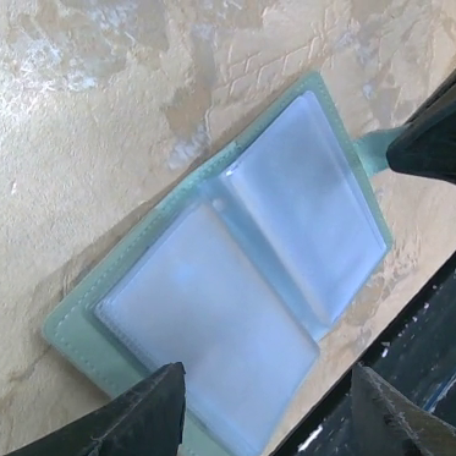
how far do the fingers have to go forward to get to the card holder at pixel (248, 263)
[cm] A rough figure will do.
approx. 6 cm
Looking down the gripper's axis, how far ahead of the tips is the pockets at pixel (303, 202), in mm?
approx. 91 mm
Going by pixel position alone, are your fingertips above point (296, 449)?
yes
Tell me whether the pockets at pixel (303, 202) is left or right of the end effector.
right
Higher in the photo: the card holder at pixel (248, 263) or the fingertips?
the card holder at pixel (248, 263)
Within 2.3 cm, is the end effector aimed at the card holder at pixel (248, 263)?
yes
